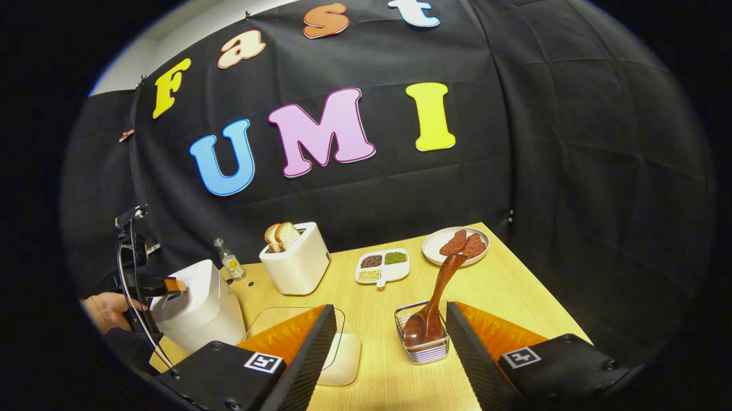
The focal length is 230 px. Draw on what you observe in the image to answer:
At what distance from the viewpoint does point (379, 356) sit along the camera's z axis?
0.316m

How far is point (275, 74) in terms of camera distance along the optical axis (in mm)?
665

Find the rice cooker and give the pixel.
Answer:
[199,305]

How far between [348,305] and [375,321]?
9.7 centimetres

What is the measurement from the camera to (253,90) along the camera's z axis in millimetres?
683

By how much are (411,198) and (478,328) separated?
755 millimetres

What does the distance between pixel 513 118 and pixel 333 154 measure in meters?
0.752

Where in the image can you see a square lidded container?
(337, 349)

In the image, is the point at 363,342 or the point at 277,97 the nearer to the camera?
the point at 363,342

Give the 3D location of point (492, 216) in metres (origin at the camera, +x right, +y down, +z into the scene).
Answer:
(0.552, 0.054, 0.863)

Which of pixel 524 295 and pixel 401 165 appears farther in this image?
pixel 401 165

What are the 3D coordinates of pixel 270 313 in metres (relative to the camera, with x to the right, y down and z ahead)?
(-0.272, 0.333, 0.504)

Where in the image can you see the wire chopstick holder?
[423, 336]

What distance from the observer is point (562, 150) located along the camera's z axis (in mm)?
531

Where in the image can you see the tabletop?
(386, 405)

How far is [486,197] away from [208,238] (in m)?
1.255

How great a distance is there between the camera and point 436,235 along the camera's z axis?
2.167ft

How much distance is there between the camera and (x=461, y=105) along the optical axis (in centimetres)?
71.7

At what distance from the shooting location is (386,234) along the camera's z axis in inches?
34.37

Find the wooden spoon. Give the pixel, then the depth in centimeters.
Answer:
(436, 297), 31.0 centimeters

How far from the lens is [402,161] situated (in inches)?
30.94

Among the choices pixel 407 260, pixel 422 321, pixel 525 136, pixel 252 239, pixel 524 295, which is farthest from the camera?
pixel 252 239
